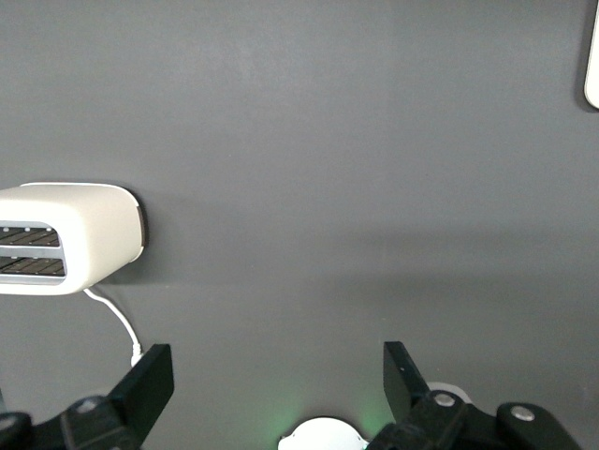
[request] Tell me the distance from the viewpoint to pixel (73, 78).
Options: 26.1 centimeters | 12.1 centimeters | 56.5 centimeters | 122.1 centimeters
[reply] 56.5 centimeters
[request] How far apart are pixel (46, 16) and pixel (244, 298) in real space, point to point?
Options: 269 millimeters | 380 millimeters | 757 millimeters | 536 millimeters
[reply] 536 millimeters
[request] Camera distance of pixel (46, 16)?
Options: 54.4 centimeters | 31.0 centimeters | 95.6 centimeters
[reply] 54.4 centimeters
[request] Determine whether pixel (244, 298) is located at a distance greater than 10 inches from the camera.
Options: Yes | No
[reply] Yes
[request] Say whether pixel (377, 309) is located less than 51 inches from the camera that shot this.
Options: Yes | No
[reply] Yes
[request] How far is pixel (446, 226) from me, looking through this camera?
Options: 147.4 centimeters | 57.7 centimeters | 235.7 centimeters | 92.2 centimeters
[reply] 57.7 centimeters
